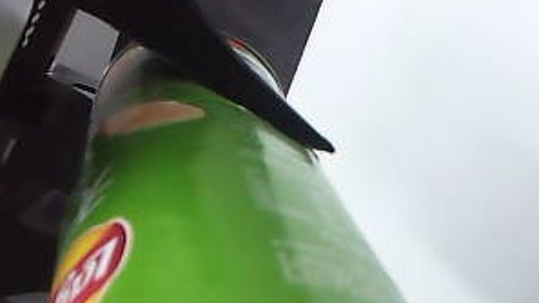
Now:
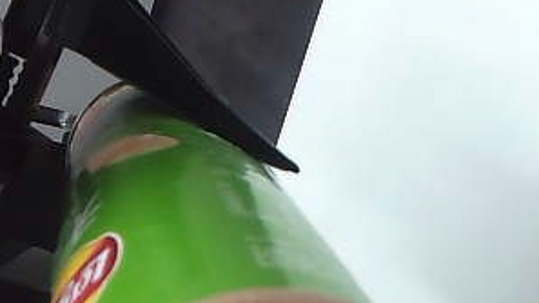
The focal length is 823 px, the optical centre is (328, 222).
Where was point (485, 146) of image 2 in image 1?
[511, 128]
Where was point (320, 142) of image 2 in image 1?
[328, 112]
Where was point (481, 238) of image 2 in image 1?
[502, 227]
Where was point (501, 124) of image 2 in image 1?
[530, 106]
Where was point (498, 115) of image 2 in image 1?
[527, 96]
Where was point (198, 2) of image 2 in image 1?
out of view
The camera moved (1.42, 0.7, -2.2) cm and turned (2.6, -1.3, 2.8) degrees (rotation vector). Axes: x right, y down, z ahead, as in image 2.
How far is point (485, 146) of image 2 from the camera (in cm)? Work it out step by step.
Match in image 1: (511, 128)
Lens distortion: small
With the camera's turn undone = (511, 128) rotated by (-2.6, 1.3, -2.8) degrees = (526, 156)
Shift in x = 526 - 485 = 41 px
Pixels from centre = 526 - 328 = 198 px
Depth = (focal length * move right - pixels from centre * move ahead) / shift = (823 * 1.42 - 198 * (-2.2)) / 41 = (1168.66 - (-435.6)) / 41 = 1604.26 / 41 = 39.1 cm
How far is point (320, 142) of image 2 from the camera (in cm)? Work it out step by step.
Match in image 1: (328, 112)
Lens distortion: small
With the camera's turn undone = (328, 112) rotated by (-2.6, 1.3, -2.8) degrees = (342, 149)
Shift in x = 342 - 320 = 22 px
Pixels from centre = 342 - 328 = 14 px
Depth = (focal length * move right - pixels from centre * move ahead) / shift = (823 * 1.42 - 14 * (-2.2)) / 22 = (1168.66 - (-30.8)) / 22 = 1199.46 / 22 = 54.5 cm
